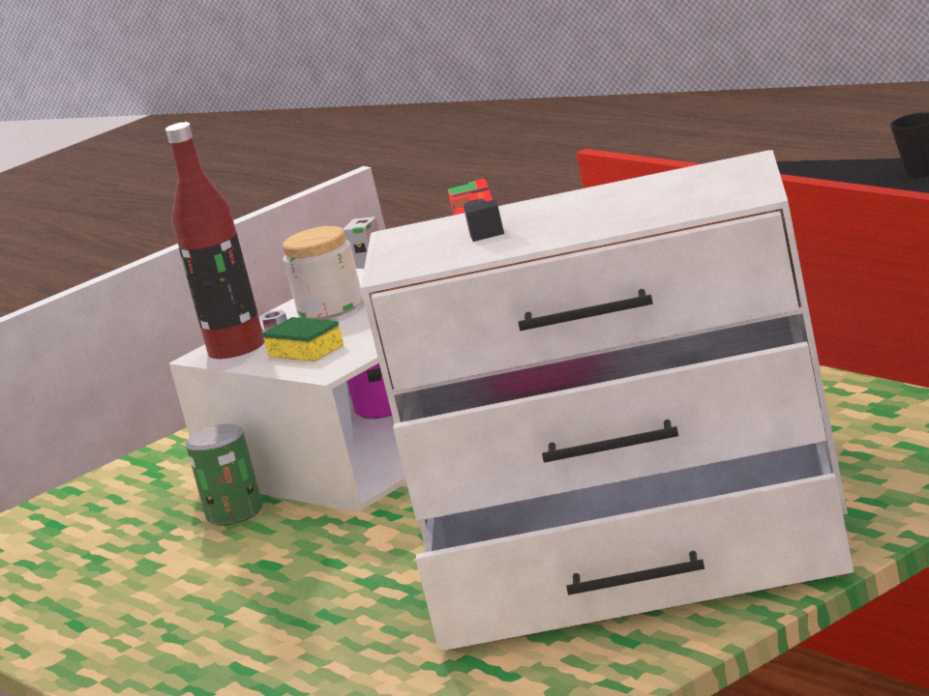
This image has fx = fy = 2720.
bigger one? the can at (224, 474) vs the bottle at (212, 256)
the bottle
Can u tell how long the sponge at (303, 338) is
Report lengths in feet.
around 0.3 feet
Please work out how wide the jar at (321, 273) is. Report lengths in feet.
around 0.3 feet
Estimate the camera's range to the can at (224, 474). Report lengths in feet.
around 11.1 feet
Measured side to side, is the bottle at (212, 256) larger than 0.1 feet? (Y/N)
Y
